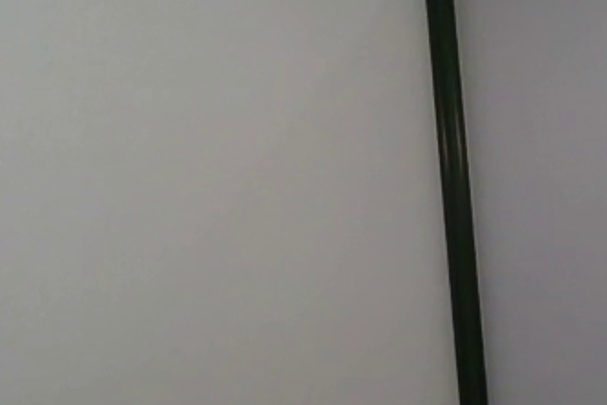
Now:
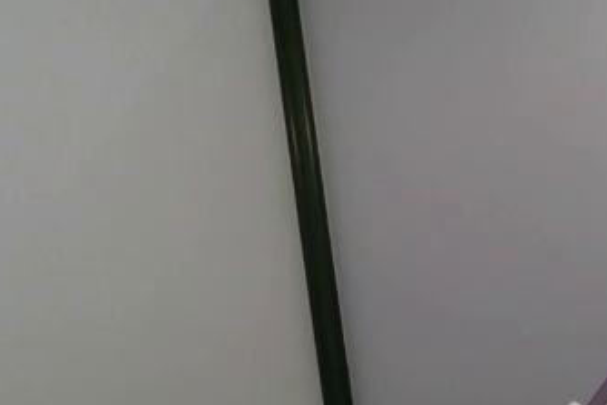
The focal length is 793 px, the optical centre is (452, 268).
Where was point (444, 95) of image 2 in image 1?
[595, 110]
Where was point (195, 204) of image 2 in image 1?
[349, 210]
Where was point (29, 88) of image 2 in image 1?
[209, 97]
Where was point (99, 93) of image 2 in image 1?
[268, 103]
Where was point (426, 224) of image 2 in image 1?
[571, 238]
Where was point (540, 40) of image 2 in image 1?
out of view
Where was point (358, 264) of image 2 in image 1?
[501, 275]
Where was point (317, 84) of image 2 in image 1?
[468, 97]
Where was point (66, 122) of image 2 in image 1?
[239, 130]
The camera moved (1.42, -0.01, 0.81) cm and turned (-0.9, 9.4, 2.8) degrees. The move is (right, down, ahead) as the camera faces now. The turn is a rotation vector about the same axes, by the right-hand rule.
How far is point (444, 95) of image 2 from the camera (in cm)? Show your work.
In image 1: (595, 110)
Lens distortion: small
Without the rotation = (595, 110) rotated by (0.9, -9.4, -2.8) degrees = (456, 96)
Disparity in x = 456 − 444 = 12 px
Pixels from centre = 456 − 452 = 4 px
Depth = (focal length × move right − pixels from centre × move ahead) / disparity = (793 × 1.42 − 4 × 0.81) / 12 = (1126.06 − 3.24) / 12 = 1122.82 / 12 = 93.6 cm
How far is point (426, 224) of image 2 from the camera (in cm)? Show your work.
In image 1: (571, 238)
Lens distortion: small
Without the rotation = (571, 238) rotated by (0.9, -9.4, -2.8) degrees = (438, 223)
Disparity in x = 438 − 426 = 12 px
Pixels from centre = 438 − 452 = -14 px
Depth = (focal length × move right − pixels from centre × move ahead) / disparity = (793 × 1.42 − (-14) × 0.81) / 12 = (1126.06 − (-11.34)) / 12 = 1137.4 / 12 = 94.8 cm
